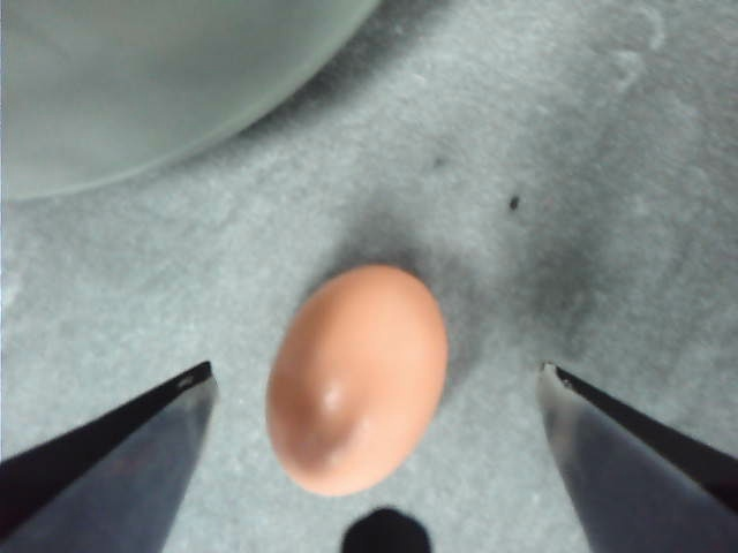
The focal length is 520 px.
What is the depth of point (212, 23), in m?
0.147
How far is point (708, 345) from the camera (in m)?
0.143
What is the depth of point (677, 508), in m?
0.083
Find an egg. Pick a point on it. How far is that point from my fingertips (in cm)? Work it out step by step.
Where the fingertips would meet: at (377, 374), depth ≈ 13.4 cm
Egg: at (358, 377), depth ≈ 12.1 cm
Forward = object depth - fingertip depth = 12.1 - 13.4 = -1.3 cm
Right of the fingertips ≈ -0.5 cm
Down from the fingertips ≈ -0.2 cm
Total distance = √(forward² + right² + down²) = √((-1.3)² + (-0.5)² + (-0.2)²) = 1.4 cm
